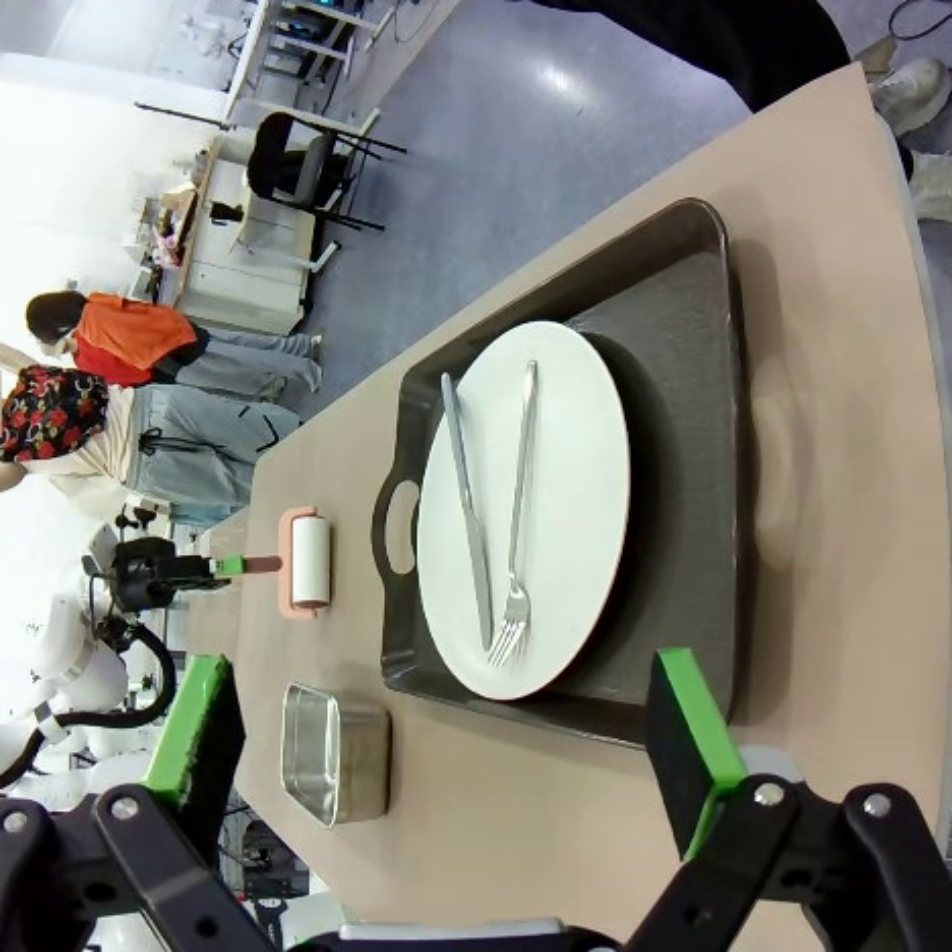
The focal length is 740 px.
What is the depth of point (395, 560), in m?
0.702
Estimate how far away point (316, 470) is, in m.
0.974
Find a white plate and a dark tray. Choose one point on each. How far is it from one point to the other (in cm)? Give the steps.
White plate: at (574, 503), depth ~ 45.1 cm
Dark tray: at (651, 300), depth ~ 43.7 cm
Difference across the image ~ 13.4 cm
Depth difference = 45.1 - 43.7 = 1.4 cm
Total distance = sqrt(difference across the image**2 + depth difference**2) = sqrt(13.4**2 + 1.4**2) = 13.5 cm
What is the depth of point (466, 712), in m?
0.557
